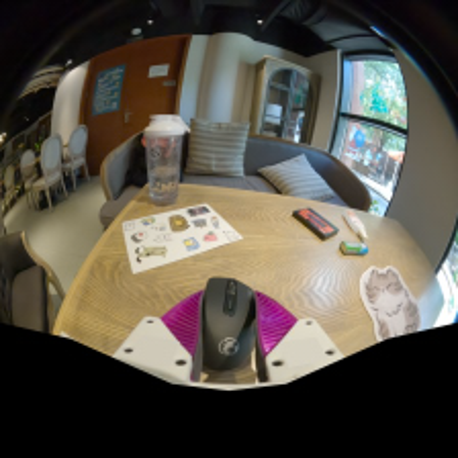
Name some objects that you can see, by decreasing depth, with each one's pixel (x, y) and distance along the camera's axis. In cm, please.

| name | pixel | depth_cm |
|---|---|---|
| wooden cabinet | [285, 93] | 171.5 |
| gray sofa | [262, 152] | 129.4 |
| striped pillow | [295, 176] | 119.6 |
| striped pillow | [213, 148] | 118.3 |
| black and red box | [311, 219] | 44.5 |
| green battery | [346, 248] | 35.8 |
| cat-shaped sticker | [140, 236] | 33.2 |
| white sticker sheet | [160, 240] | 33.2 |
| clear plastic water bottle | [162, 140] | 32.9 |

